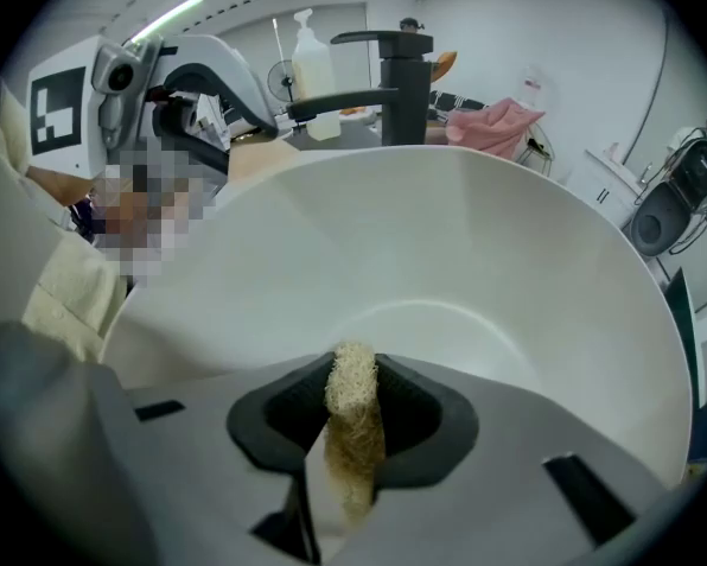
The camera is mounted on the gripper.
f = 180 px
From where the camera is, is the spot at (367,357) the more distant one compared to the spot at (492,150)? no
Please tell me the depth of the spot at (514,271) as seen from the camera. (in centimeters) approx. 10.3 cm
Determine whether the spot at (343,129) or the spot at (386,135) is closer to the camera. the spot at (386,135)
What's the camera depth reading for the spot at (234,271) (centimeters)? approx. 9.0 cm
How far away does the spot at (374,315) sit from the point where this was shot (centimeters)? approx. 13.0 cm
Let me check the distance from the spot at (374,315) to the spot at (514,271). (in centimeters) approx. 10.9 cm
